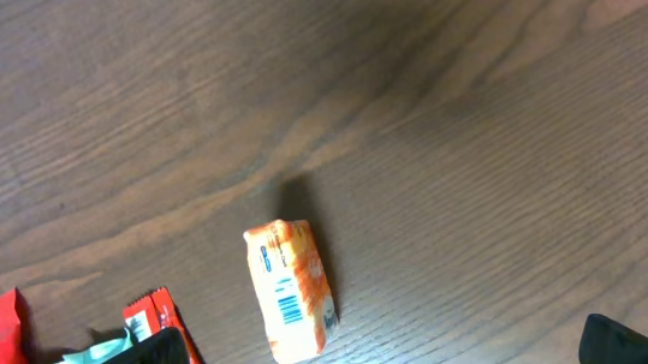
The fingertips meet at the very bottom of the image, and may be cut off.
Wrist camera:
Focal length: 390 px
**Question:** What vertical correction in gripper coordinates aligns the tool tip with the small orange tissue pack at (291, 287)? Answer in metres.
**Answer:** Down 0.049 m.

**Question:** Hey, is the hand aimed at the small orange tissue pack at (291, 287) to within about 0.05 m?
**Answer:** No.

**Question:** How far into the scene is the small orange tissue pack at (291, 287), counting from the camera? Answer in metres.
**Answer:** 0.204 m.

